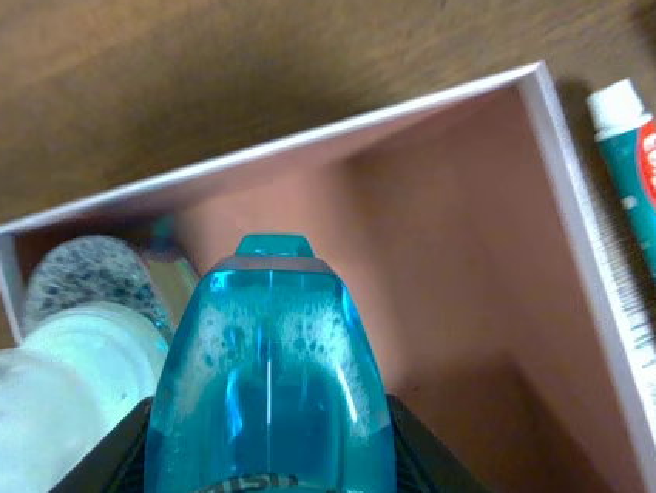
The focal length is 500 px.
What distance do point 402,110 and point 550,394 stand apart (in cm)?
16.2

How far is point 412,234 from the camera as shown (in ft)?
0.856

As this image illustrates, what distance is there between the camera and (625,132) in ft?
0.829

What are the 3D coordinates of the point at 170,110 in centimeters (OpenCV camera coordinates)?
(-8.1, -7.0, 24.9)

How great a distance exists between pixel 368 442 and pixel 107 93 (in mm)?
237

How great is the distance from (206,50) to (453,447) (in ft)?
0.784

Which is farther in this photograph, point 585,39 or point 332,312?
point 585,39

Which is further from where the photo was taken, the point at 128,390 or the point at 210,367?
the point at 128,390

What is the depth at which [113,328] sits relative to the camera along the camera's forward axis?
0.124 meters

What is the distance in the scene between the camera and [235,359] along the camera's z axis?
0.215ft

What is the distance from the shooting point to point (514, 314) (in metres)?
0.263

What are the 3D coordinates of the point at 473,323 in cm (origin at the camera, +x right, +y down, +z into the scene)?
(7.3, 3.9, 26.4)

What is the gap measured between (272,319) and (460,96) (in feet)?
0.445

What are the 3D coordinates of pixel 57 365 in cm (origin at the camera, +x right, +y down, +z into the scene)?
(-5.2, 2.3, 9.2)

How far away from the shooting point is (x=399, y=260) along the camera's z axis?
10.25 inches

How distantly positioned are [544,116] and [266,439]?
15.3 centimetres

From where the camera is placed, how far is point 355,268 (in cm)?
25.8

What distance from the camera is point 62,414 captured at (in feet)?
0.289

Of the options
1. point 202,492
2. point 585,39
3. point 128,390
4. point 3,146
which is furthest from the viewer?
point 585,39

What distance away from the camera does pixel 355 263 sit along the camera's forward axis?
0.258 m

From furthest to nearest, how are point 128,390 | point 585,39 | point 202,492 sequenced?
point 585,39
point 128,390
point 202,492

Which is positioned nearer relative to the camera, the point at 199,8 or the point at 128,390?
the point at 128,390

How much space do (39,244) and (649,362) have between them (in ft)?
0.961
